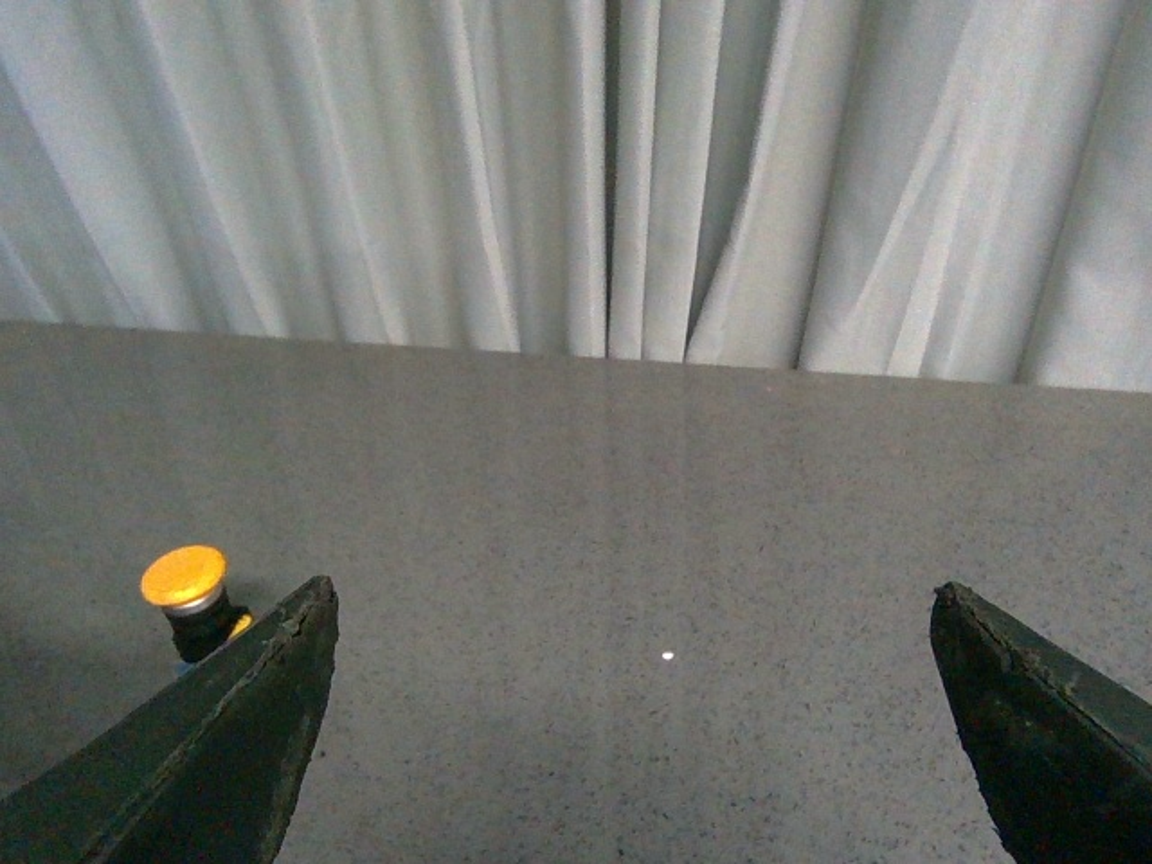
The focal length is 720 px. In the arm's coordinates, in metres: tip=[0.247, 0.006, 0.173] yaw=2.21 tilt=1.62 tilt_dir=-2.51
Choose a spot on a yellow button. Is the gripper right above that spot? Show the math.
Yellow button: pixel (186, 575)
Spot straight below the gripper: below the image
Gap right in the image ≈ -0.199 m
Gap up in the image ≈ 0.194 m
Image right, in the arm's axes = (cos(yaw), sin(yaw)) = (cos(2.21), sin(2.21)) = (-0.597, 0.803)
Image up, in the arm's axes = (-sin(yaw), cos(yaw)) = (-0.803, -0.597)
Move = gap right × image right + gap up × image up = -0.199 × (-0.597, 0.803) + 0.194 × (-0.803, -0.597) = (-0.037, -0.276) m
Target = tip + move = (0.247, 0.006) + (-0.037, -0.276) = (0.210, -0.270) m
Distance to move = √((-0.037)² + (-0.276)²) = 0.278 m
Lined up (within 0.02 m)? 0.278 ≥ 0.02, so no
